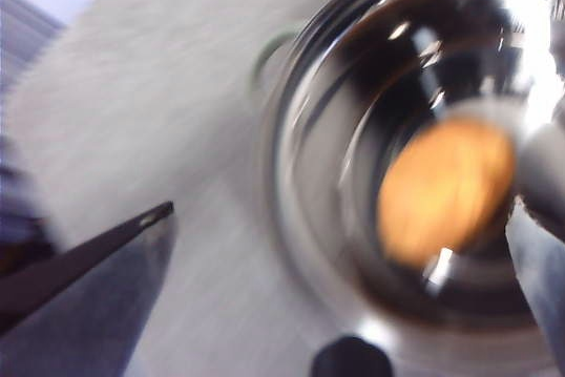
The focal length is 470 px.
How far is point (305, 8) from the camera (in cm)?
49.1
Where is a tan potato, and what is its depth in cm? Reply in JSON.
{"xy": [444, 187], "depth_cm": 26.0}
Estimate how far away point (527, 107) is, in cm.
33.1
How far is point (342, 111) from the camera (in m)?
0.32
